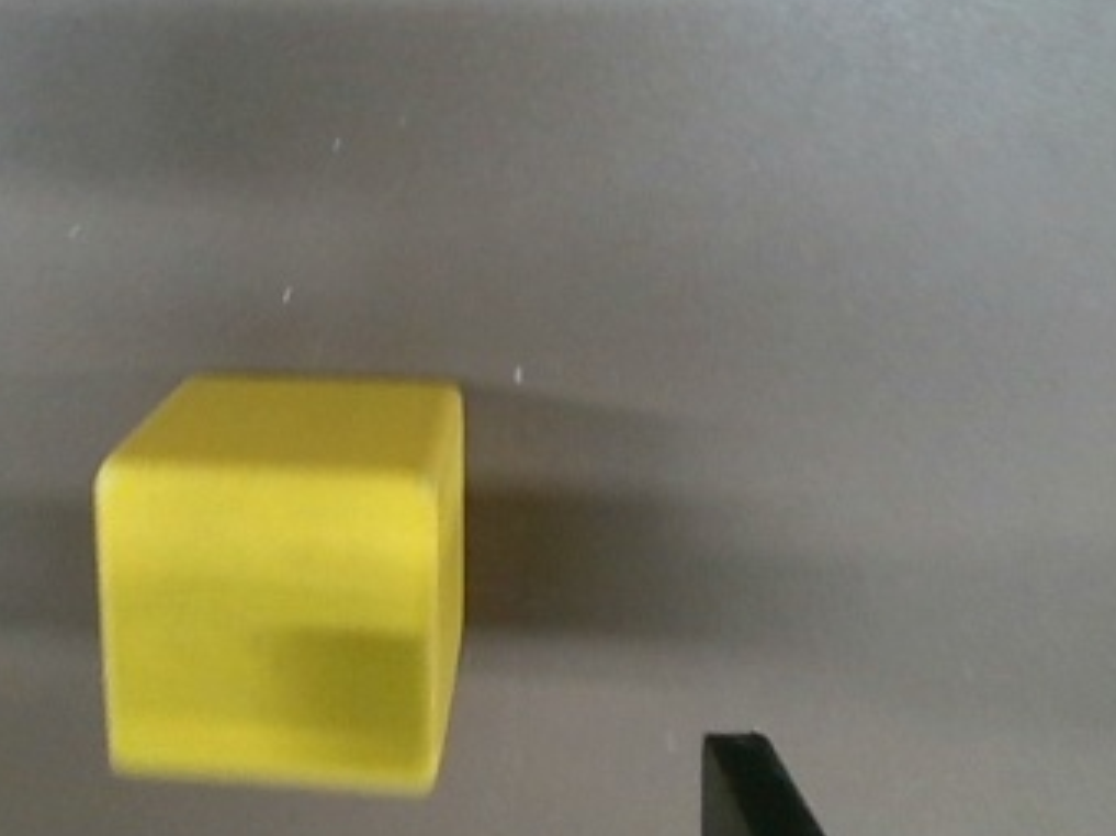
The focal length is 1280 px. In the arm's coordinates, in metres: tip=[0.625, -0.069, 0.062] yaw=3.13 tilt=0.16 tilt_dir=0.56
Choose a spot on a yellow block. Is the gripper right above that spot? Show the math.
Yellow block: at (278, 511)
Where the gripper would land: (357, 680)
Offset right in the picture ≈ -0.011 m
Offset up in the picture ≈ 0.026 m
Picture right, in the arm's axes = (cos(yaw), sin(yaw)) = (cos(3.13), sin(3.13)) = (-1.000, 0.012)
Picture up, in the arm's axes = (-sin(yaw), cos(yaw)) = (-0.012, -1.000)
Move = offset right × picture right + offset up × picture up = -0.011 × (-1.000, 0.012) + 0.026 × (-0.012, -1.000) = (0.011, -0.026) m
Target = tip + move = (0.625, -0.069) + (0.011, -0.026) = (0.636, -0.095) m
Length of the move = √(0.011² + (-0.026)²) = 0.028 m
Lined up (within 0.02 m)? 0.028 ≥ 0.02, so no
